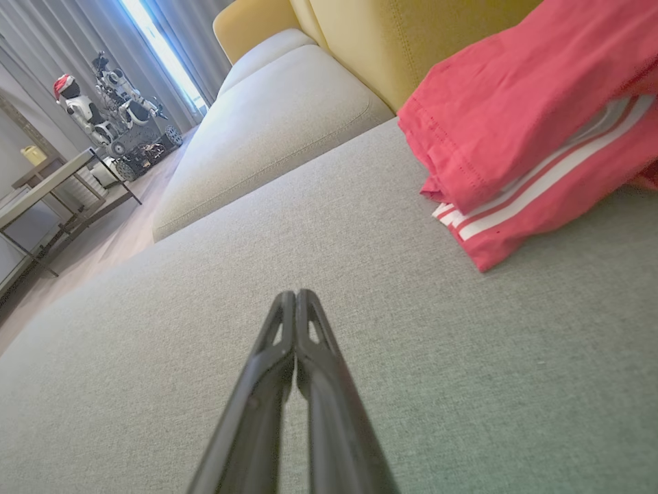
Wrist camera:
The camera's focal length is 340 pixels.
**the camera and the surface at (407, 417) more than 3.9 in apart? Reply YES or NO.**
YES

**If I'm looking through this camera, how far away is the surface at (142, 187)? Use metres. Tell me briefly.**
From the lens, the surface at (142, 187) is about 2.66 m away.

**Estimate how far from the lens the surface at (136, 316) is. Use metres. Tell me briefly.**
The camera is separated from the surface at (136, 316) by 0.34 m.

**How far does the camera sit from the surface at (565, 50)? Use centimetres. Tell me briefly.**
In camera coordinates, the surface at (565, 50) has a depth of 19 cm.

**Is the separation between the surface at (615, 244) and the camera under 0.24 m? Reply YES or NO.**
YES

